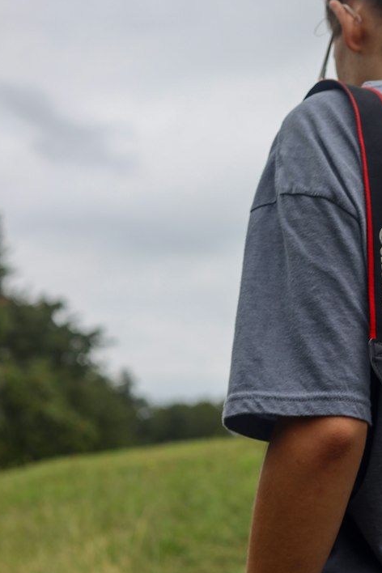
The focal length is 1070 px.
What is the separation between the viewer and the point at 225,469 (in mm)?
9160

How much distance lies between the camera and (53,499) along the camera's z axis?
9.80 meters

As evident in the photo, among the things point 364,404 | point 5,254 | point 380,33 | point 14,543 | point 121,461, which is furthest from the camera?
point 5,254

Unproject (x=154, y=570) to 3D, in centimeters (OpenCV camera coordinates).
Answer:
(-22, 172, 643)

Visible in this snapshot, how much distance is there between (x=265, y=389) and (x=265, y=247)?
0.20 meters

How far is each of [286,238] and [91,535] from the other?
6705 millimetres

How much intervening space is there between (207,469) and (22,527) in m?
1.76

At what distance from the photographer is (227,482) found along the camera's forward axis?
328 inches

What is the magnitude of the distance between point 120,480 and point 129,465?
123 centimetres

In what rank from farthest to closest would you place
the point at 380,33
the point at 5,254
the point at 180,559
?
1. the point at 5,254
2. the point at 180,559
3. the point at 380,33

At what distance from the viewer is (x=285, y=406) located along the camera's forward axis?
125cm

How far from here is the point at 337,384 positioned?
4.09ft

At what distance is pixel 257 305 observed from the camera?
4.38ft

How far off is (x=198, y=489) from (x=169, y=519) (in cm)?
78

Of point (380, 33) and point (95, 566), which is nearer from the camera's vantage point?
point (380, 33)

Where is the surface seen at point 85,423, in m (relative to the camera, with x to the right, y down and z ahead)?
(-2.80, 3.65, 28.51)

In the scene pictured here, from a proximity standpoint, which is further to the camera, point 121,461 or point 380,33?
point 121,461

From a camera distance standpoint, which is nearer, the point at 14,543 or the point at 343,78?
the point at 343,78

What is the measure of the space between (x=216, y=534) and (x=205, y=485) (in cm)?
159

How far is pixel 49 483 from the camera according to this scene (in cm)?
1114

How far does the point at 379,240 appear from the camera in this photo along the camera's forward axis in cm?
129

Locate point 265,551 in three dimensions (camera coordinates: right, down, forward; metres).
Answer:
(0.09, 0.32, 1.29)

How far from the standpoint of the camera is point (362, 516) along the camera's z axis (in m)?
1.33
